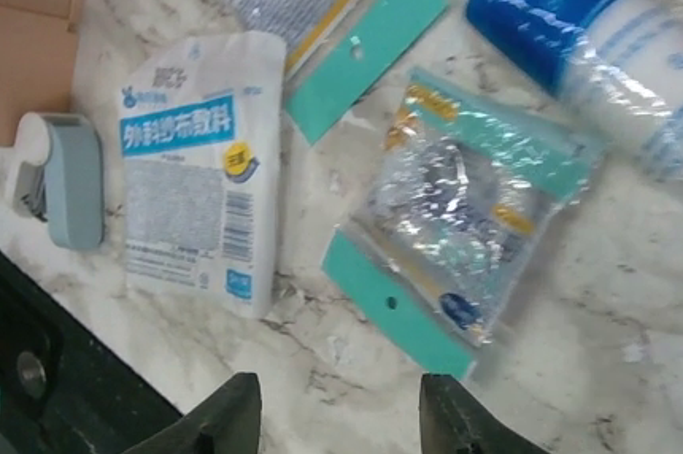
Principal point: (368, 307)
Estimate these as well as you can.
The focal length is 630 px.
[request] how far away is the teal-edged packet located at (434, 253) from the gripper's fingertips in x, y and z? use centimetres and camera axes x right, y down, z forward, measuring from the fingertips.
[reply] (2.9, -3.7, 6.2)
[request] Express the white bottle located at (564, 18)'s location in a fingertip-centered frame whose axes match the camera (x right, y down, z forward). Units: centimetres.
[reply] (5.7, -9.3, 1.0)
